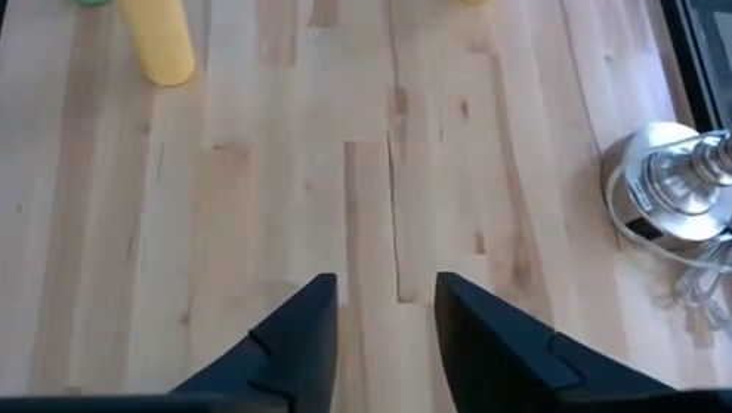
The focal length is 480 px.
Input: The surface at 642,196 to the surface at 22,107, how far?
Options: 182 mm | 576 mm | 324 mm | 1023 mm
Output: 576 mm
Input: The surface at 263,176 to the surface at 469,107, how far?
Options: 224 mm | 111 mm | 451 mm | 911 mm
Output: 224 mm
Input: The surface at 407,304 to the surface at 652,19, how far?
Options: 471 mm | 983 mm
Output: 471 mm
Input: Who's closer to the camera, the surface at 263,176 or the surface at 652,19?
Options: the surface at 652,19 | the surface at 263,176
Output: the surface at 263,176
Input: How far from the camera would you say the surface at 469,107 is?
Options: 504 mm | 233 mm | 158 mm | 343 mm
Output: 504 mm
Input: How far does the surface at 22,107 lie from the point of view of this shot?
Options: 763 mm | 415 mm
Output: 415 mm
